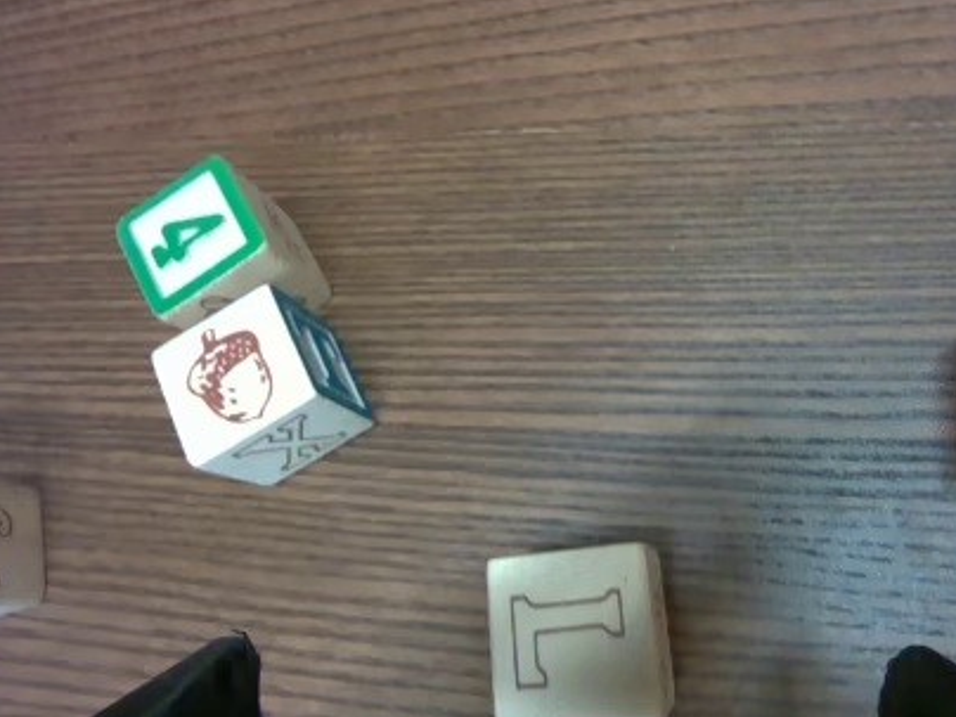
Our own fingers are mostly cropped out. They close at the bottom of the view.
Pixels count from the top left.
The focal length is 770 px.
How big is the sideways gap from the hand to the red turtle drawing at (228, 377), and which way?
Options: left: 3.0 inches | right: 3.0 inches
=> left: 3.0 inches
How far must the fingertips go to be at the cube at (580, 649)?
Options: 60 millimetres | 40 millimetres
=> 40 millimetres
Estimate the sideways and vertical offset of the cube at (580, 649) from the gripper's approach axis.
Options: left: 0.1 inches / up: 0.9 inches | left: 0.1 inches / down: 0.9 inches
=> left: 0.1 inches / down: 0.9 inches
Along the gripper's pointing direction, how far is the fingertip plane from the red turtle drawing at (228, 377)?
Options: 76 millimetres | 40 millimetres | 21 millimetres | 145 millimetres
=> 76 millimetres
